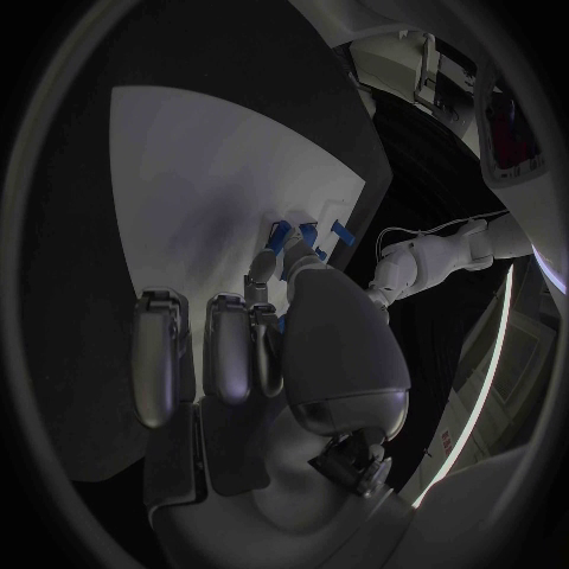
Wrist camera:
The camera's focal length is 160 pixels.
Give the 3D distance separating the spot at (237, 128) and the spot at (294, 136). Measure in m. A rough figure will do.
0.06 meters.
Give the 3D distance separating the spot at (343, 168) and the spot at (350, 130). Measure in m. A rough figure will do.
0.05 meters.
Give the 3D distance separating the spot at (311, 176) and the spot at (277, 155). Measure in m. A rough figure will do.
0.06 meters.
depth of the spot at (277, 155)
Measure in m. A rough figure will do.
0.11 meters.
